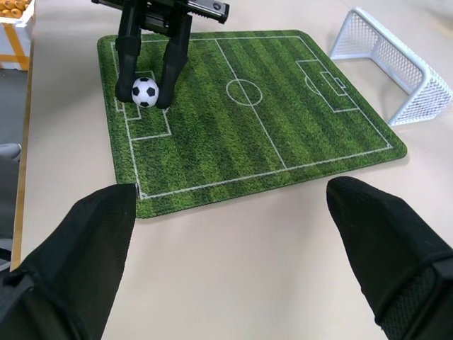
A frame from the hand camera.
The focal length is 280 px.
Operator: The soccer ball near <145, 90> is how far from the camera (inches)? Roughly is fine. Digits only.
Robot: 8
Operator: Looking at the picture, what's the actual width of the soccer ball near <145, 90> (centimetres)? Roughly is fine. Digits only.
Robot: 2
